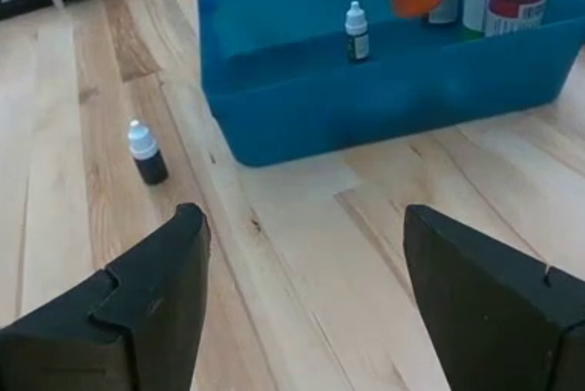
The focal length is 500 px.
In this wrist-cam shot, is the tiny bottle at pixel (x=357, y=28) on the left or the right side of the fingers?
right
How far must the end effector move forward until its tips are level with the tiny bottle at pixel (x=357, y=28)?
roughly 32.6 cm
